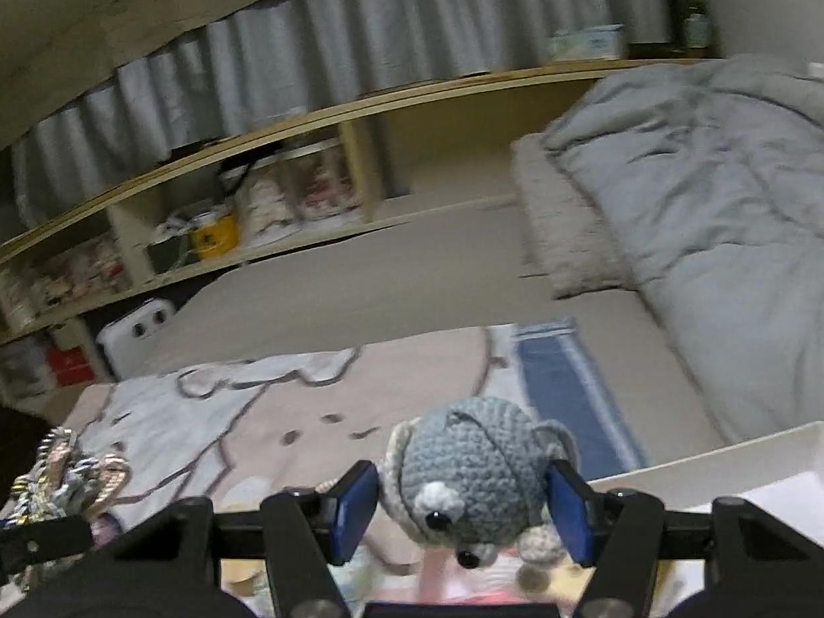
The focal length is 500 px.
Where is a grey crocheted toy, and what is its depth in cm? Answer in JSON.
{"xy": [464, 470], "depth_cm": 12.3}
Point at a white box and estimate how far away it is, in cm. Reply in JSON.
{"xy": [801, 473], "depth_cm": 32.1}
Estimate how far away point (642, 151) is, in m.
0.641
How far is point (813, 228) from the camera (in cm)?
44.1
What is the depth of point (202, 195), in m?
1.269
